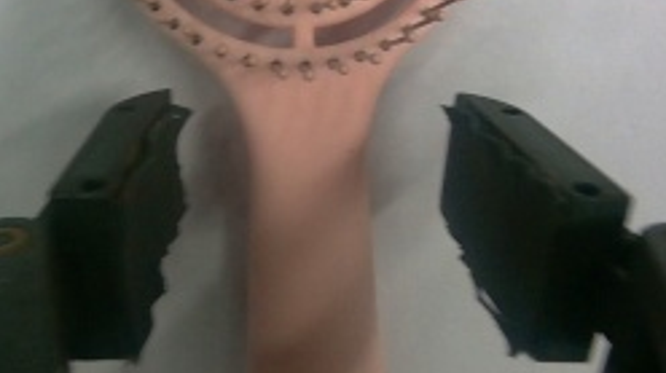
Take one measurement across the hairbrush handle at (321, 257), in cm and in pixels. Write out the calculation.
Actual span ~ 1.9 cm
Endpoints: (248, 259), (371, 257)
Span in pixels = sqrt((371 - 248)**2 + (259 - 257)**2) = 123 px
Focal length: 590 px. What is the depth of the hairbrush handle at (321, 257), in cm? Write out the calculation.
Depth = focal length * actual span / span in pixels = 590 * 1.9 / 123 = 9.1 cm
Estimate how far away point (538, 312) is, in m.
0.072
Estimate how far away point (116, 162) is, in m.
0.077
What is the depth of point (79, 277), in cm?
7.2
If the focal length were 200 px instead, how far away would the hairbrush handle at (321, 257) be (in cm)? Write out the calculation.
Depth = focal length * actual span / span in pixels = 200 * 1.9 / 123 = 3.1 cm
